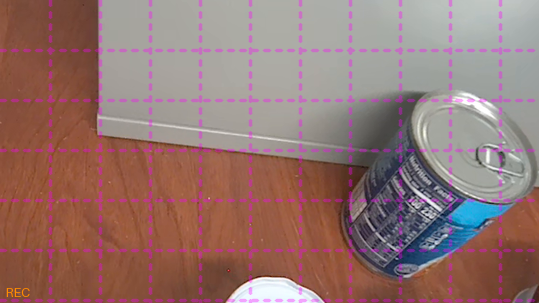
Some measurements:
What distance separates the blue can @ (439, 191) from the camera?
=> 299 millimetres
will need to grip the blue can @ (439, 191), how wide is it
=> 81 millimetres
